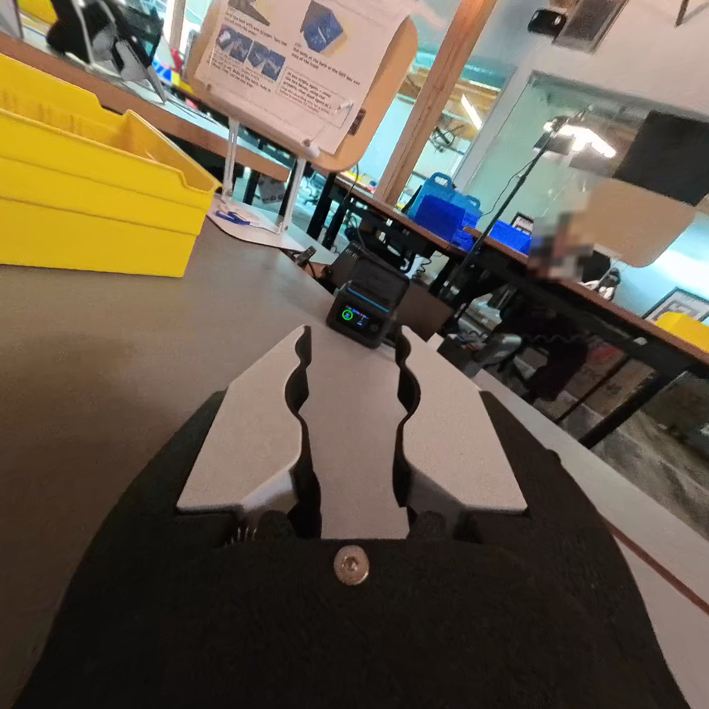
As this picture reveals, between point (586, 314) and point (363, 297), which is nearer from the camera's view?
point (363, 297)

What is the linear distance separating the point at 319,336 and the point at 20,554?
269 mm

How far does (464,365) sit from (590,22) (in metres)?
4.262

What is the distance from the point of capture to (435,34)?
140.55 inches

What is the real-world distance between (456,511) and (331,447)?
16.5 centimetres

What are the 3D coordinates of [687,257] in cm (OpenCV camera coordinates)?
(287.9, -84.0, 261.5)

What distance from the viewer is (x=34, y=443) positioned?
0.140 meters

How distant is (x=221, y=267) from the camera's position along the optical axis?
37.6cm

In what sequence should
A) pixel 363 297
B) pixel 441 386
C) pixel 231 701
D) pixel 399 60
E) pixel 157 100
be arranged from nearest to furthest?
pixel 231 701, pixel 441 386, pixel 363 297, pixel 399 60, pixel 157 100

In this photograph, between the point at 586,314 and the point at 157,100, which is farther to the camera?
the point at 586,314

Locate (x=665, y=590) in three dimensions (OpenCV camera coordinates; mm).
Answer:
(272, 206, 264)

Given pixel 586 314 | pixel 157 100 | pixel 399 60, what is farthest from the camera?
pixel 586 314

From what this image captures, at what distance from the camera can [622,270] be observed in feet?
9.478

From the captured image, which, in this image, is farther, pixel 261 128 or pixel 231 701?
pixel 261 128

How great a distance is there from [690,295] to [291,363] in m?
2.624

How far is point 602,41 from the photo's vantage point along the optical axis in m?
2.704

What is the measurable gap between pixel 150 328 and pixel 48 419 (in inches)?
3.90

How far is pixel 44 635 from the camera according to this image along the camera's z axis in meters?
0.098

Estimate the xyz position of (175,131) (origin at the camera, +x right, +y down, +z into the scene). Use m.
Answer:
(-0.312, -0.387, 0.527)

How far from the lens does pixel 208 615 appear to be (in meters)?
0.045

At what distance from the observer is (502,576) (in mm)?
49

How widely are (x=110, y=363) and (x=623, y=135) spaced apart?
14.654 feet

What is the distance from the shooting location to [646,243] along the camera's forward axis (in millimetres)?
1151
